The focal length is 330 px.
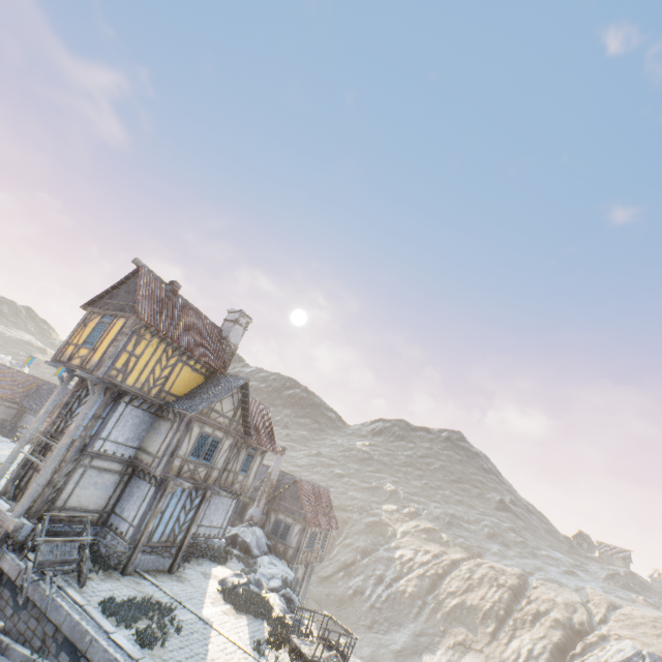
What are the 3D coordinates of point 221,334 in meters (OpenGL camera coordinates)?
(-7.51, -0.25, -22.77)

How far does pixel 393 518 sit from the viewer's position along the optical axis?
2719 inches

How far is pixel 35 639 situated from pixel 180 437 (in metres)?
7.68

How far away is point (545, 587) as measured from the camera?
167 feet

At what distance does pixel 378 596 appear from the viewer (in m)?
44.8

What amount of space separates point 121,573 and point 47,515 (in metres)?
4.05

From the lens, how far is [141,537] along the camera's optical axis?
14789 millimetres

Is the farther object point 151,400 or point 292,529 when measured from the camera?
point 292,529

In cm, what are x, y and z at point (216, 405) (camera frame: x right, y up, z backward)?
(-627, -412, -1817)

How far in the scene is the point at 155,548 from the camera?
52.2 feet

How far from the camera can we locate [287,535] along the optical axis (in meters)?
27.6

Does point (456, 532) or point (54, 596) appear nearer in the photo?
point (54, 596)

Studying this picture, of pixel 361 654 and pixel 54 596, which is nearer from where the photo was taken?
pixel 54 596

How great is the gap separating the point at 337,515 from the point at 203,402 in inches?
2243

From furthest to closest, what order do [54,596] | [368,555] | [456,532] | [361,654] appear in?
[456,532] → [368,555] → [361,654] → [54,596]

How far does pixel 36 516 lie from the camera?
44.6ft

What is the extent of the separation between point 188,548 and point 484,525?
256 ft

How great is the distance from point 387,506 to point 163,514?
2740 inches

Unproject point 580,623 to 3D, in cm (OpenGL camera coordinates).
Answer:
(3200, -3744, -4241)

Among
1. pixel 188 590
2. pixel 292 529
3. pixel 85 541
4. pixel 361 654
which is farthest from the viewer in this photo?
pixel 361 654

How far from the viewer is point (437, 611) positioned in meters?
43.5

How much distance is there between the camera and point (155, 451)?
16.4 meters

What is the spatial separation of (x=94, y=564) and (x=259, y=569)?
1033 centimetres
